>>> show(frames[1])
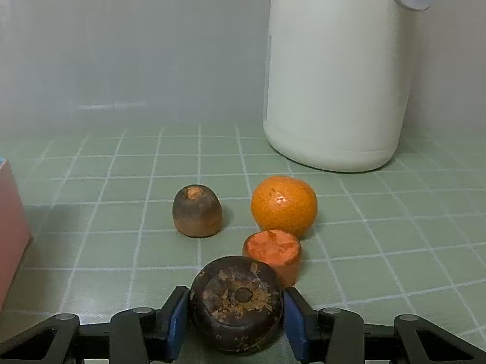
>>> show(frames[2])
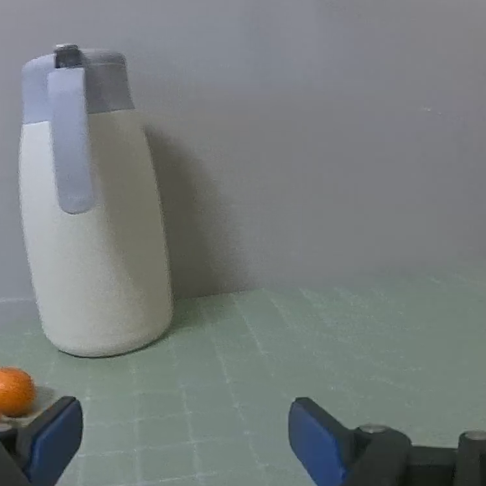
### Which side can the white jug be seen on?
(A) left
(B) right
(A) left

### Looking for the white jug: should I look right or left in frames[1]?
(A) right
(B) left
(A) right

